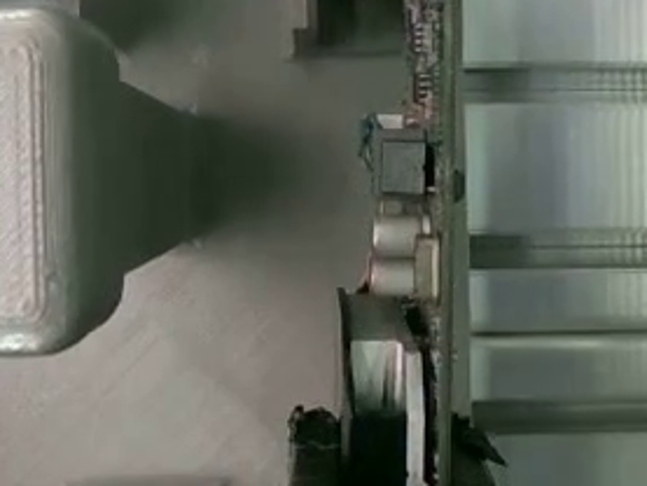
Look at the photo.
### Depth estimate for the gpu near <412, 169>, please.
Looks like 0.137m.

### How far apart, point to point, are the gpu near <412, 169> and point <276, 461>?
roughly 0.106m

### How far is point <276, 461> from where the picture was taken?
The camera is 0.220m from point <276, 461>.

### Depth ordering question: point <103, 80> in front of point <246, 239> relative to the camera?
yes

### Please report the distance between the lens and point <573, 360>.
Its depth is about 0.227m.

